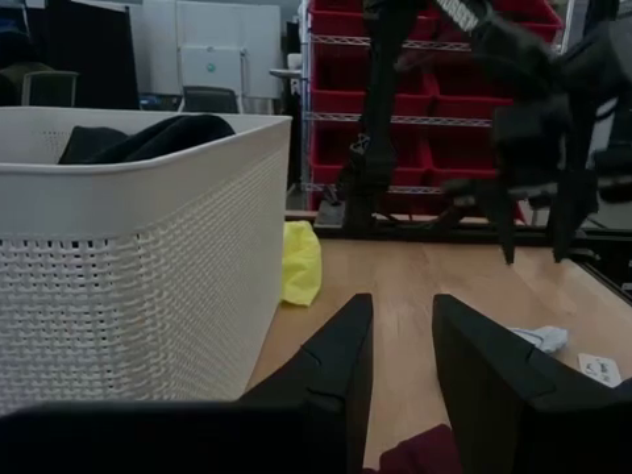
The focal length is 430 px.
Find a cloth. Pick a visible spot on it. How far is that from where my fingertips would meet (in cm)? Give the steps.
Where the fingertips would meet: pixel (408, 315), depth ≈ 11.0 cm
Cloth: pixel (303, 250), depth ≈ 57.3 cm
Ahead = object depth − fingertip depth = 57.3 − 11.0 = 46.3 cm
Right of the fingertips ≈ -9.8 cm
Down from the fingertips ≈ -0.5 cm
Total distance = √(ahead² + right² + down²) = √(46.3² + (-9.8)² + (-0.5)²) = 47.3 cm
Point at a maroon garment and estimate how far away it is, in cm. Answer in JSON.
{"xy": [414, 454], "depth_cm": 29.6}
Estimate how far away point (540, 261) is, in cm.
73.7
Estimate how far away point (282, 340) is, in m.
0.467
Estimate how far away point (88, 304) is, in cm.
17.3
